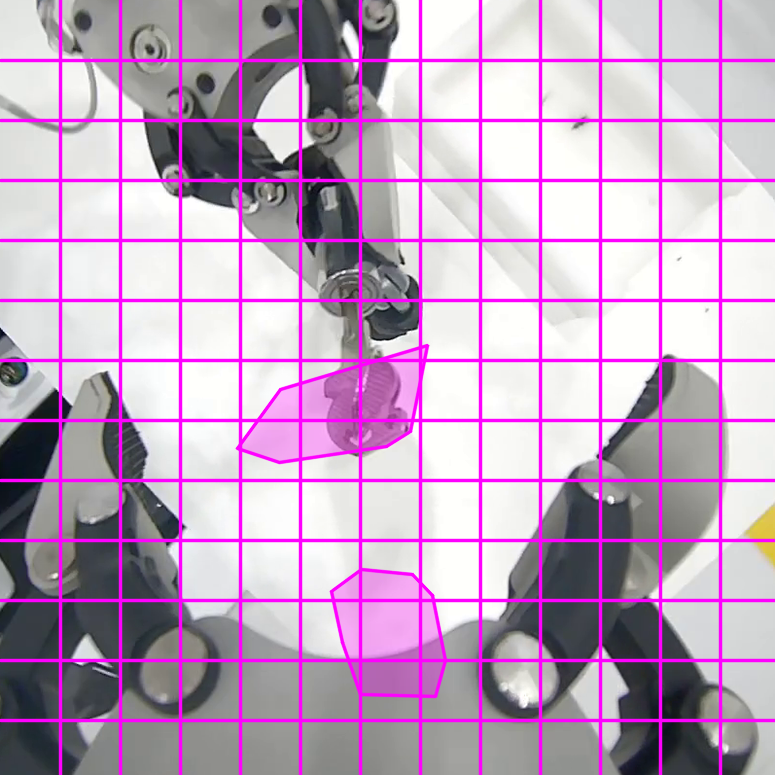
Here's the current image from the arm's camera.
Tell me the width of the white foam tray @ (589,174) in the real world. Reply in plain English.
The white foam tray @ (589,174): about 10.1 inches.
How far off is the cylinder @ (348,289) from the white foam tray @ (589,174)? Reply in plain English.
My estimate is 13.6 inches.
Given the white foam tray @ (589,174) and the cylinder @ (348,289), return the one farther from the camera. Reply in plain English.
The white foam tray lies farther out.
